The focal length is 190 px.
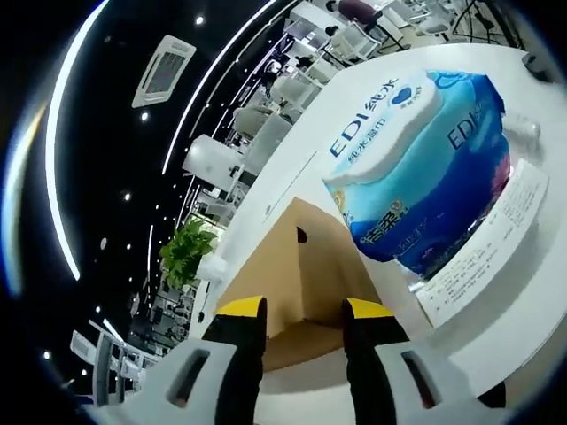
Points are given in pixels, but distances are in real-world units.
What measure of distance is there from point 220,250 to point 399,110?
1350mm

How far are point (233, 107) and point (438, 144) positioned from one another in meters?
6.591

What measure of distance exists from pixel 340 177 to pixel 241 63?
653.1 centimetres

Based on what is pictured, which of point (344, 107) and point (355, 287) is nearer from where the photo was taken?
point (355, 287)

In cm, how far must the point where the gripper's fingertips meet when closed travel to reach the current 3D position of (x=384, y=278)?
9.5

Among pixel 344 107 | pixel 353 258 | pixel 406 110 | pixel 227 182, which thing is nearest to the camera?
pixel 406 110

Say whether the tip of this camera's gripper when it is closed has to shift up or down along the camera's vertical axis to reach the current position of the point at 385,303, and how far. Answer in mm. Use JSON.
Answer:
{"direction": "down", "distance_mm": 33}

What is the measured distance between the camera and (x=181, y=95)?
8.427 feet

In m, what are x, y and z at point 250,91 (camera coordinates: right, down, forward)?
(-1.588, -4.105, 4.996)

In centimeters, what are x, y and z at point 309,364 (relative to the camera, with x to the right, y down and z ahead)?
(1.5, 19.7, 19.1)

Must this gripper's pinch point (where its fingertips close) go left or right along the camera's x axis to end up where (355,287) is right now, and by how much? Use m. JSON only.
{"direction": "right", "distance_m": 0.040}

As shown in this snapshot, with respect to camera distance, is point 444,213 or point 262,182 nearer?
point 444,213

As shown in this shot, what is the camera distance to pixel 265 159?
1.328m

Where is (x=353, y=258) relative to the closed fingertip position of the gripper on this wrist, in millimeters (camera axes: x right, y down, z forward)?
(50, -9, 71)

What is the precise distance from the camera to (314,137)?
0.581m

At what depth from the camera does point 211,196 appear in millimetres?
5775

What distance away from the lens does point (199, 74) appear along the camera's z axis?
103.44 inches

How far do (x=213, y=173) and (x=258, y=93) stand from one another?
2.927 metres

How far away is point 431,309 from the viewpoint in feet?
0.245

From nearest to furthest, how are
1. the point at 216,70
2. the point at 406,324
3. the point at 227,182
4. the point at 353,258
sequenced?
1. the point at 406,324
2. the point at 353,258
3. the point at 216,70
4. the point at 227,182

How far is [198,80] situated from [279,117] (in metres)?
3.345

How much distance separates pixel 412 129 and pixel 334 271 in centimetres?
12.0

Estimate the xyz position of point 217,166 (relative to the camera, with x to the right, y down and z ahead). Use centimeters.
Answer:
(-245.9, -153.1, 515.0)

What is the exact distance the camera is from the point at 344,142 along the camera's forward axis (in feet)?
0.382

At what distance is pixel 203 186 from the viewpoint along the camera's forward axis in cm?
560.5

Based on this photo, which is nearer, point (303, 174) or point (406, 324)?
point (406, 324)

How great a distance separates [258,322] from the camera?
80mm
